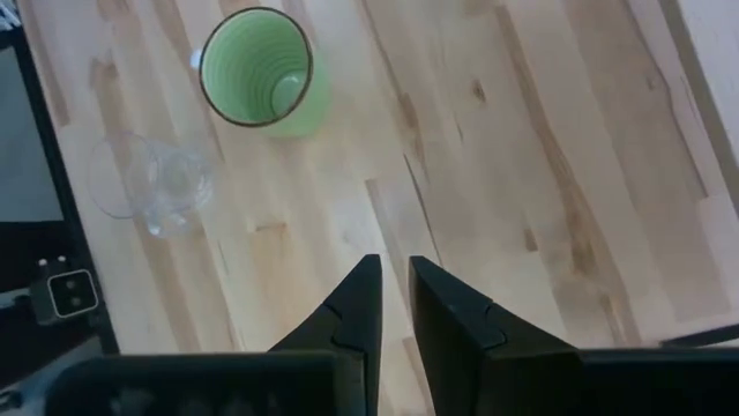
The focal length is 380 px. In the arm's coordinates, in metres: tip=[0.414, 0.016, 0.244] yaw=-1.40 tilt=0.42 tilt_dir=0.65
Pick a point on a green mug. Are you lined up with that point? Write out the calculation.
Green mug: at (260, 64)
Spot straight below the gripper: (433, 231)
Error right in the image ≈ -0.137 m
Error up in the image ≈ 0.140 m
Image right, in the arm's axes = (cos(yaw), sin(yaw)) = (cos(-1.40), sin(-1.40)) = (0.170, -0.985)
Image up, in the arm's axes = (-sin(yaw), cos(yaw)) = (0.985, 0.170)
Move = error right × image right + error up × image up = -0.137 × (0.170, -0.985) + 0.140 × (0.985, 0.170) = (0.115, 0.159) m
Target = tip + move = (0.414, 0.016) + (0.115, 0.159) = (0.529, 0.175) m
Length of the move = √(0.115² + 0.159²) = 0.196 m
Lined up (within 0.02 m)? 0.196 ≥ 0.02, so no
